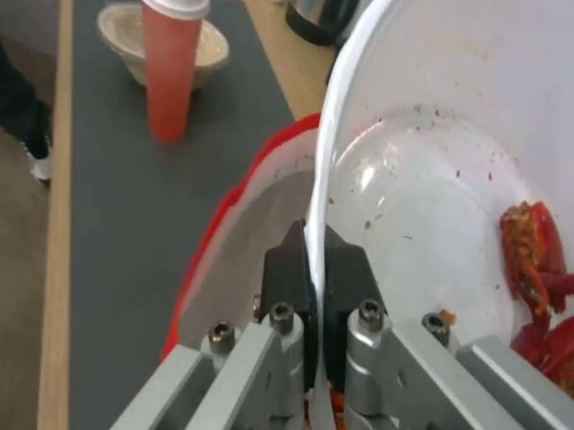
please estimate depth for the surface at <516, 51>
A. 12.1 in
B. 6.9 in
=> B. 6.9 in
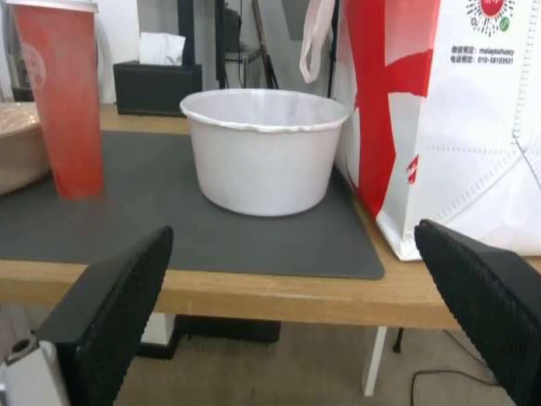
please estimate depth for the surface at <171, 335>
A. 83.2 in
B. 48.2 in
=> B. 48.2 in
